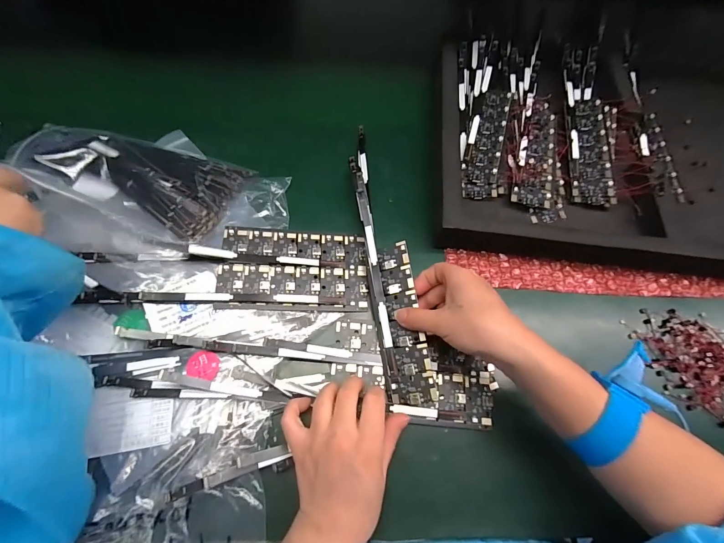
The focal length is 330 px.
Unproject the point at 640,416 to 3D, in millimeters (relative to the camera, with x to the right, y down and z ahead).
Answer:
(162, 84, 192)

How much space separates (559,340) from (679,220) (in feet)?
0.599

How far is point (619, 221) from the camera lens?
329 mm

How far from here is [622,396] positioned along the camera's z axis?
19.6cm

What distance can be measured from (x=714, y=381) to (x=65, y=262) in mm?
504

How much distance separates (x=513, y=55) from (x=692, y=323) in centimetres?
34.9

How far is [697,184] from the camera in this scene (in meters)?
0.366

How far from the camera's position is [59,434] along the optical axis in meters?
0.180

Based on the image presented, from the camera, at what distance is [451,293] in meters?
0.247

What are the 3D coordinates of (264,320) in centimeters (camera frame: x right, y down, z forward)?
(-8.4, 4.2, 28.4)

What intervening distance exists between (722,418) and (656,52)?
0.765m

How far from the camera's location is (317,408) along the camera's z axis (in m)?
0.232

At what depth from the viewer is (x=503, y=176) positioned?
1.094 feet

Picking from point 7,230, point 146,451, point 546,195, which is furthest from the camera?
point 546,195

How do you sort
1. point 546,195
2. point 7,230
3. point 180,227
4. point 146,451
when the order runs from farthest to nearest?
point 546,195 > point 180,227 > point 146,451 > point 7,230

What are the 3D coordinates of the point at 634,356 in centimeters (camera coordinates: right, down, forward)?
(17.2, 5.4, 20.9)

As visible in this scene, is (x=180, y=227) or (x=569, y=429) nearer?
(x=569, y=429)

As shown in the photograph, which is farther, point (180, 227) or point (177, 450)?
point (180, 227)

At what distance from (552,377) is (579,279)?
16.2 cm

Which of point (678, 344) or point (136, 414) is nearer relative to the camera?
point (136, 414)

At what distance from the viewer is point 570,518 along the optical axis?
243 millimetres

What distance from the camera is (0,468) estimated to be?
0.512 feet

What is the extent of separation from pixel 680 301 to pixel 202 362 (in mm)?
437
